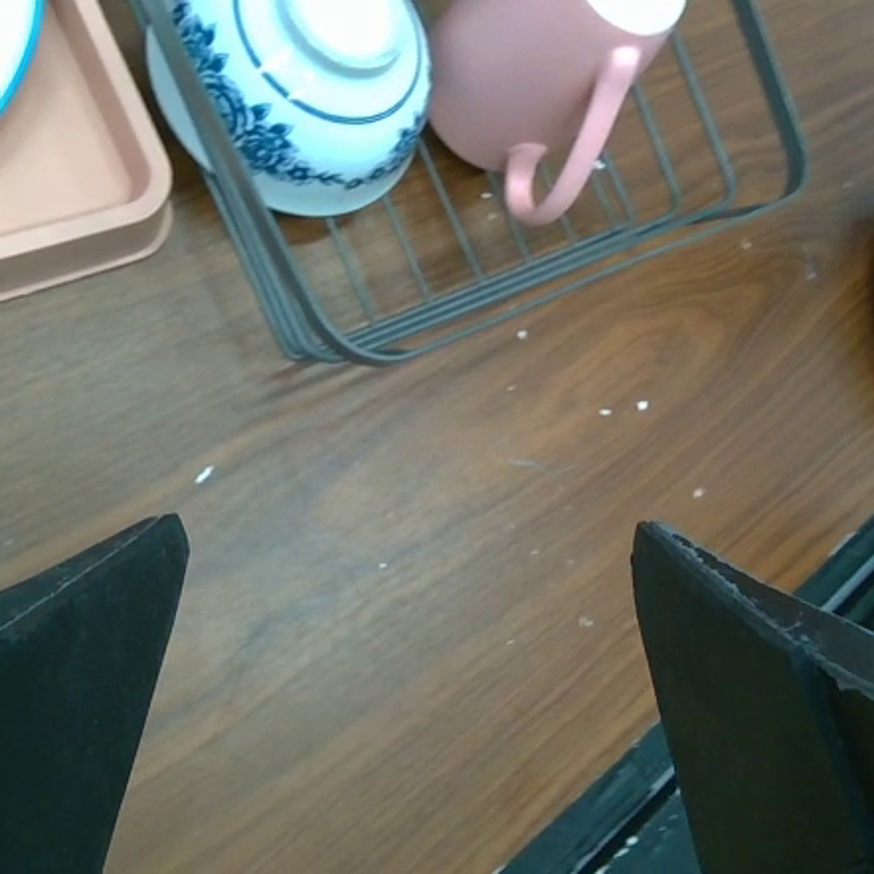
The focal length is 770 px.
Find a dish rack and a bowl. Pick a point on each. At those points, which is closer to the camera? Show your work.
Dish rack: at (380, 285), depth ≈ 36.0 cm
Bowl: at (301, 32), depth ≈ 26.6 cm
Compare the depths: 26.6 < 36.0
Closer: bowl
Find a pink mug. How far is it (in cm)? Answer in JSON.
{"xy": [542, 44], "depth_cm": 29.4}
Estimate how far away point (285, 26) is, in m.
0.27
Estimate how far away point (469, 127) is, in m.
0.34
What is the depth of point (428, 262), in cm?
37.4
